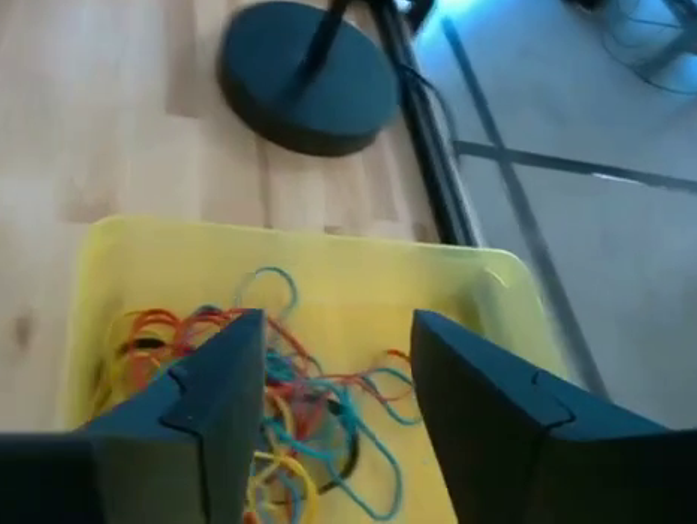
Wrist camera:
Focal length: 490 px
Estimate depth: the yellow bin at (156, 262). 0.252 m
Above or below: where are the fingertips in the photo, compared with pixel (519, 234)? Below
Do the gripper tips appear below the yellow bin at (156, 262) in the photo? Yes
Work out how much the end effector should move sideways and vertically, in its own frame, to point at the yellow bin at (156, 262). Left 0.085 m, down 0.038 m
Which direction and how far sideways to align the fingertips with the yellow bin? Left 0.085 m
